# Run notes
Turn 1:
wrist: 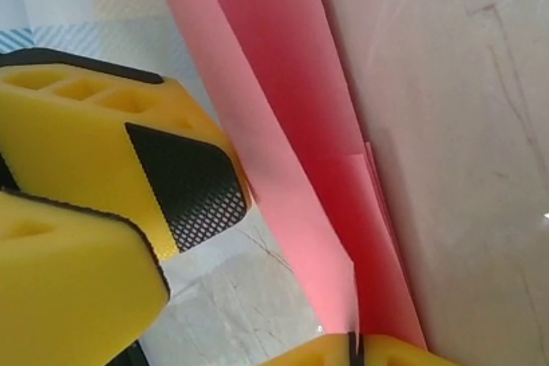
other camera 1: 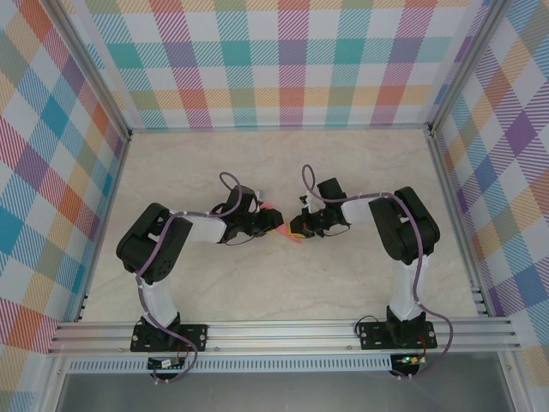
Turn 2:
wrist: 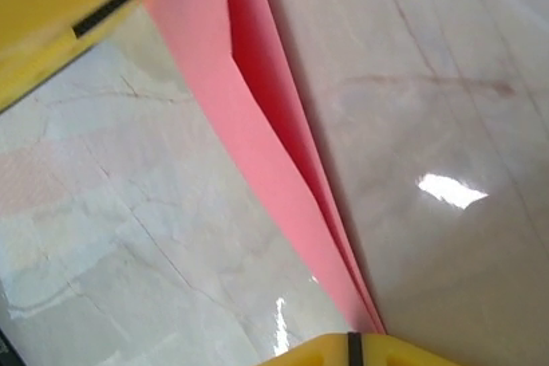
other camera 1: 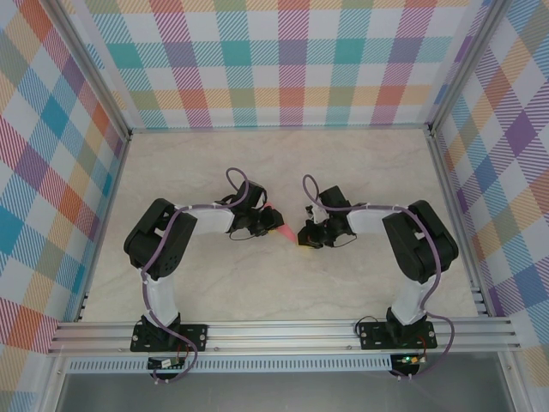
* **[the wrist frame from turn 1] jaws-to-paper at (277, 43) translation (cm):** 1.4 left, 5.1 up, 2.2 forward
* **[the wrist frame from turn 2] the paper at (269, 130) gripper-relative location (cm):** 1.6 left, 3.7 up, 1.9 forward
